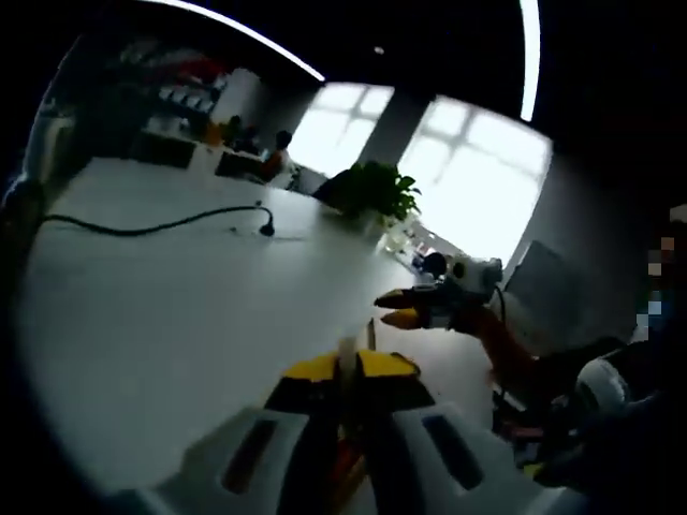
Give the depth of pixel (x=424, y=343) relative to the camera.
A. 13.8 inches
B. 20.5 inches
A. 13.8 inches
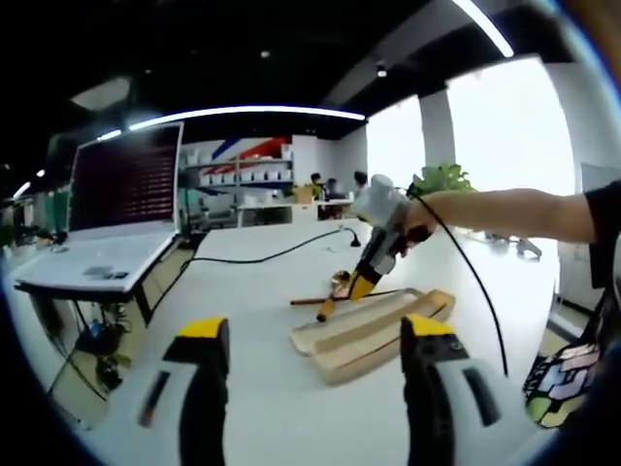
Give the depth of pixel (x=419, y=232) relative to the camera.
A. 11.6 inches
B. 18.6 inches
A. 11.6 inches
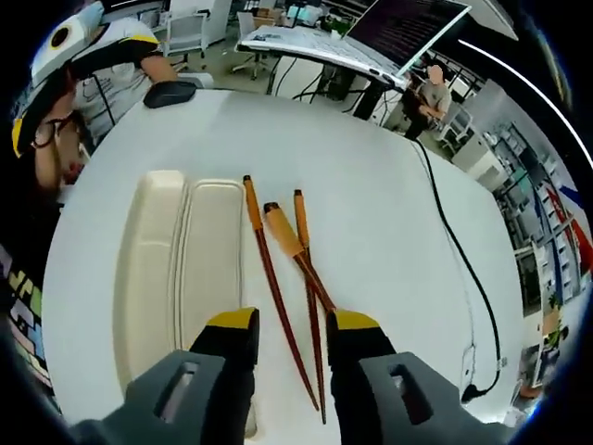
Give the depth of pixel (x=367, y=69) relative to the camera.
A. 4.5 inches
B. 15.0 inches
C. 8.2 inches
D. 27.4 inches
C. 8.2 inches
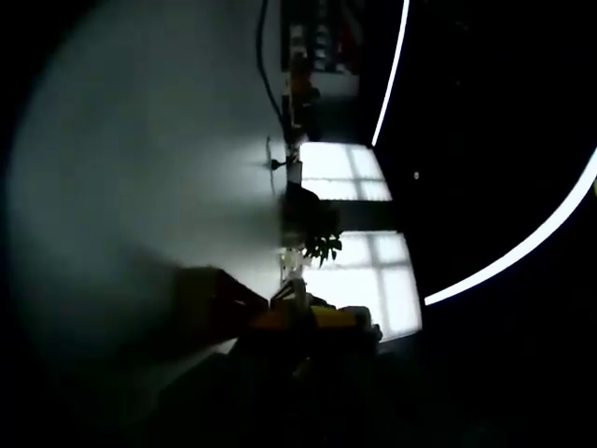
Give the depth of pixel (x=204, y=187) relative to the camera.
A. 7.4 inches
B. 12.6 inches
A. 7.4 inches
